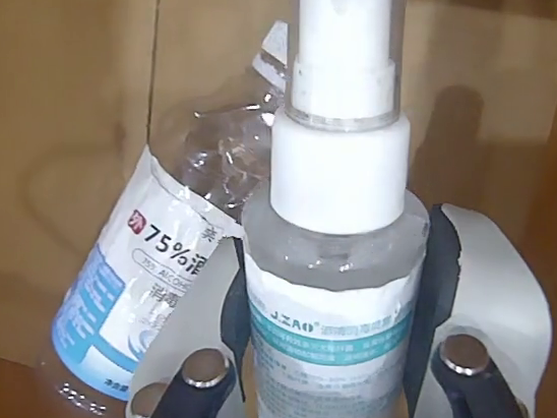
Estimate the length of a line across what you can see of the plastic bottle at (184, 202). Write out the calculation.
True size ≈ 17.0 cm
Edge pixels: (75, 406), (282, 23)
Size in pixels = √((282 − 75)² + (406 − 23)²) = 435 px
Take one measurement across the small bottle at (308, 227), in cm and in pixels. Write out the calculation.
True size ≈ 3.8 cm
Edge pixels: (244, 227), (427, 227)
Size in pixels = 427 − 244 = 183 px
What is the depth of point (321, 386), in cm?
10.5
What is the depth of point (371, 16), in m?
0.076
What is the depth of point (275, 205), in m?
0.096
